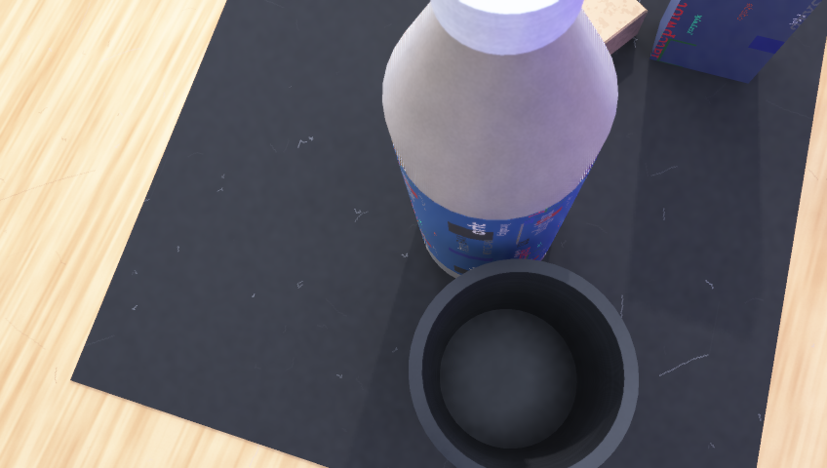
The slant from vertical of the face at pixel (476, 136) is 26 deg.
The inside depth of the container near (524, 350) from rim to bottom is 75 millimeters.
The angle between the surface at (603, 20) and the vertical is 90 deg.
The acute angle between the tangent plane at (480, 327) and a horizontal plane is 0 deg.
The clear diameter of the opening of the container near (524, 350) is 59 millimeters.
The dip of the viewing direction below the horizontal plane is 74 deg.
